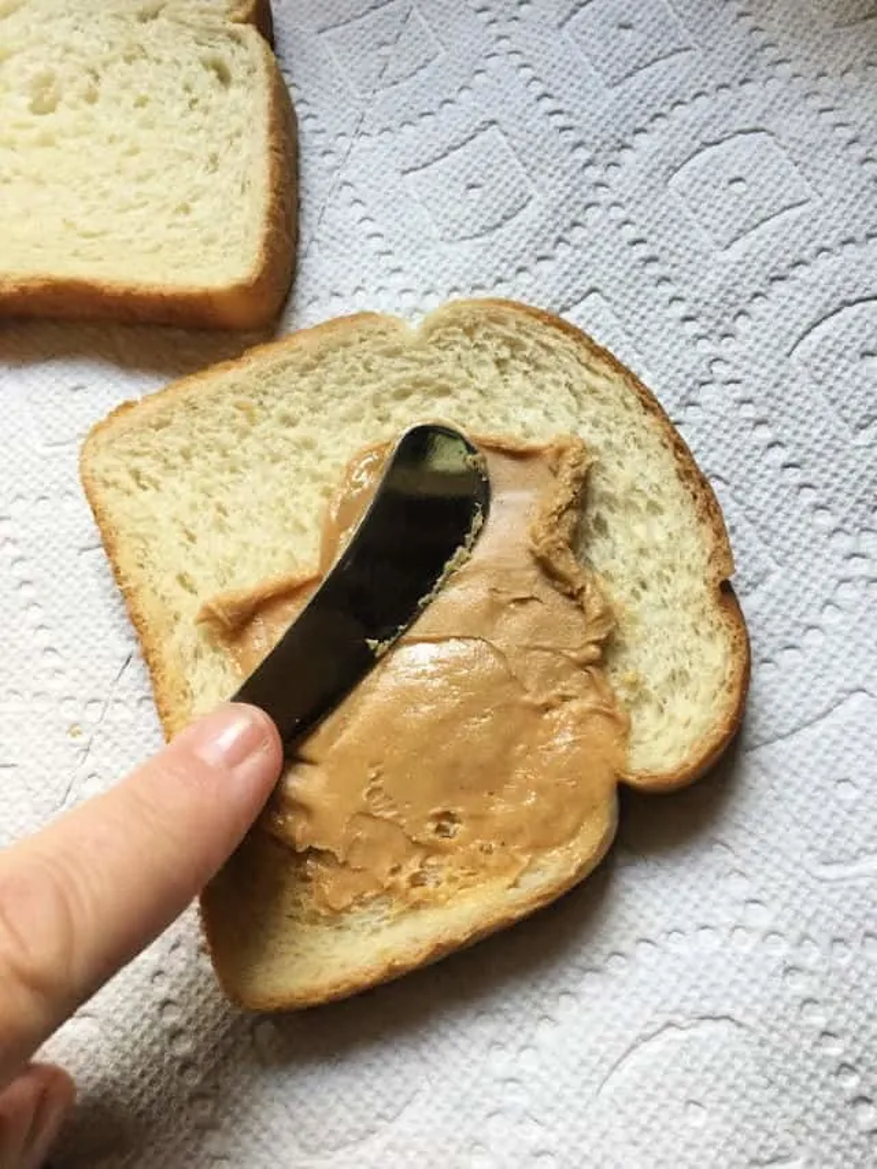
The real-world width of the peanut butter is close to 7.2 cm.
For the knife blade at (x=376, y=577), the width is 1.6 cm.
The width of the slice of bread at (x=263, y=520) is 11.3 cm.
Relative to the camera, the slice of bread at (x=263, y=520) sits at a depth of 33.9 cm.
